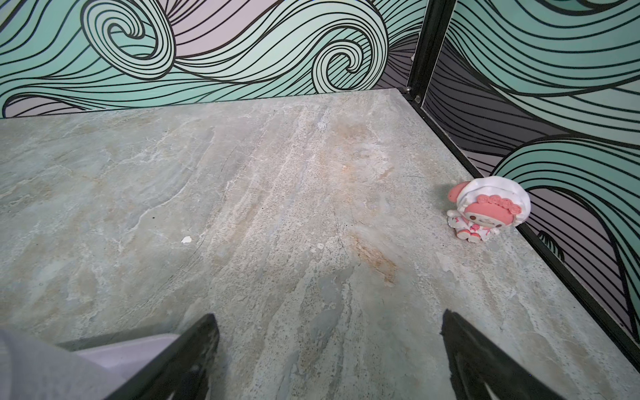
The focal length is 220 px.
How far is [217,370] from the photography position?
0.145 meters

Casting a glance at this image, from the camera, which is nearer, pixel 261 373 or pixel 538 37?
pixel 261 373

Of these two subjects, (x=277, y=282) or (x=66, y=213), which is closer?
(x=277, y=282)

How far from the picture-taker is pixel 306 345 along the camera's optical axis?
155 mm

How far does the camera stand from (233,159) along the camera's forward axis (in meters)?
0.280

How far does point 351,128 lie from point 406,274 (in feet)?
0.700

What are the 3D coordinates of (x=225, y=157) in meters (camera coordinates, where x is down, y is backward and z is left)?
(-0.046, -0.282, 0.130)

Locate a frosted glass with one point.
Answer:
(34, 370)

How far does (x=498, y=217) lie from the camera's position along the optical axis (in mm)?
177

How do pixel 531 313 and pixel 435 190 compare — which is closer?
pixel 531 313

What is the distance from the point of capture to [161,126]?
323 mm

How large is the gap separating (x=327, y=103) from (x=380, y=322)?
31.7 centimetres

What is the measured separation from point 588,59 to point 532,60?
0.053 meters

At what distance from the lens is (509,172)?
0.304 meters

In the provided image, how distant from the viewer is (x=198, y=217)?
0.729 feet

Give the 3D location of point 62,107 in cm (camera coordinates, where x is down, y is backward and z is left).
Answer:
(-13.8, -37.0, 43.8)

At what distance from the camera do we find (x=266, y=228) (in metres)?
0.216

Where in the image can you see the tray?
(127, 347)

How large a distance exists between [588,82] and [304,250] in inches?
12.19
